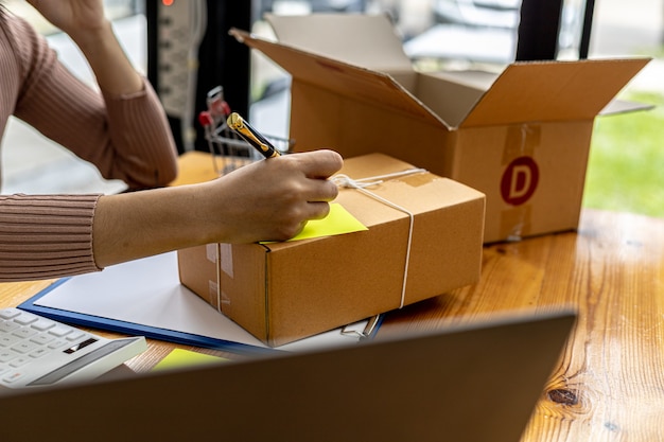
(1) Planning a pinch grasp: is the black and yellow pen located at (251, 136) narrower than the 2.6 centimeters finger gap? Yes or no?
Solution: Yes.
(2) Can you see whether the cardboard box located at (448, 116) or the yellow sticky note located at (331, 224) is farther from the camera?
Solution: The cardboard box.
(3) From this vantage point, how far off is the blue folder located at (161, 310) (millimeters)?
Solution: About 1007 millimeters.
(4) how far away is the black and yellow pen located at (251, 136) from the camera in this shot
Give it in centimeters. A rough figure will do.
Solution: About 93 centimeters.
